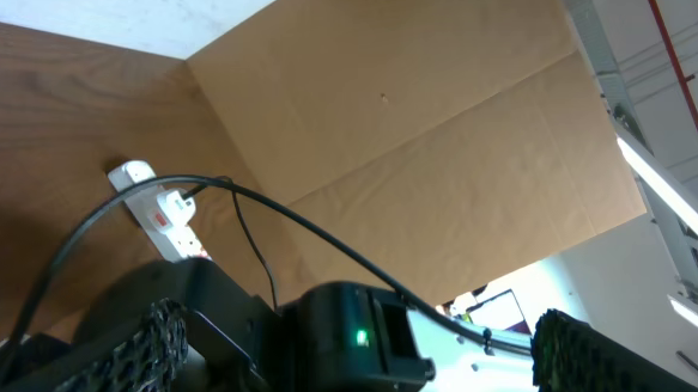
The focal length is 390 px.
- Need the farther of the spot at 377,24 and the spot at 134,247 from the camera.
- The spot at 377,24, it's more distant.
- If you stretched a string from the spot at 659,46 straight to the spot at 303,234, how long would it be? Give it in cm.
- Roughly 280.0cm.
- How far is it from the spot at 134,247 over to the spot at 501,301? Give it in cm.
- 316.3cm
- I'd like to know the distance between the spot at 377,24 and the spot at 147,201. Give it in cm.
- Roughly 57.9cm in a straight line.
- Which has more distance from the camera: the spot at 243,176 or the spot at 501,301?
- Farther: the spot at 501,301
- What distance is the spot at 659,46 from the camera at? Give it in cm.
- It's 243.5cm away.
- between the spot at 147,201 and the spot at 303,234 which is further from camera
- The spot at 303,234 lies farther out.
